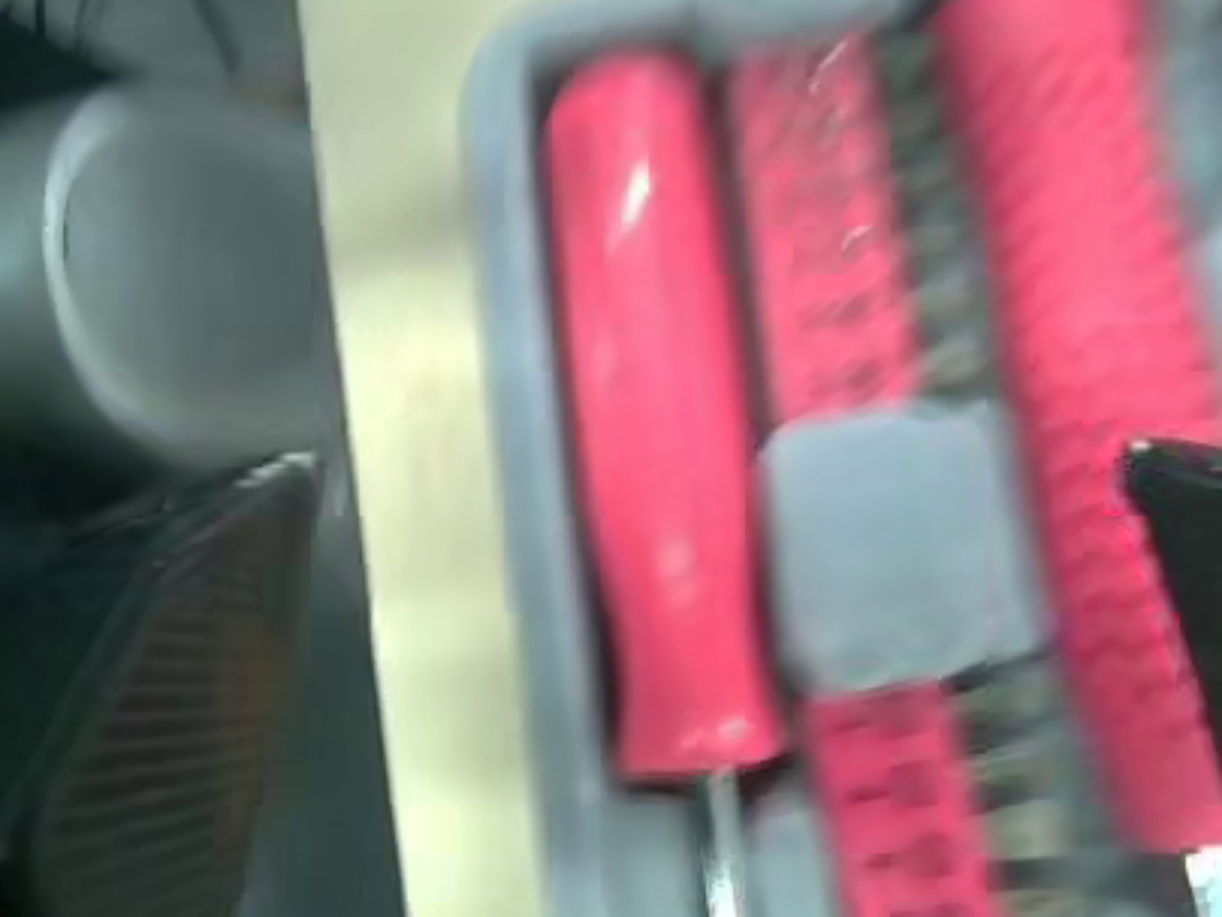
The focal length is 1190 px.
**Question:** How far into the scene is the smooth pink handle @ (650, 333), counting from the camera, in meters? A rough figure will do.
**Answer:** approx. 0.14 m

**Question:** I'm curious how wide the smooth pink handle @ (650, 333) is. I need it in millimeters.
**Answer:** approx. 21 mm

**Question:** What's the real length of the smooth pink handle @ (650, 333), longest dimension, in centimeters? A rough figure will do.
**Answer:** approx. 9 cm

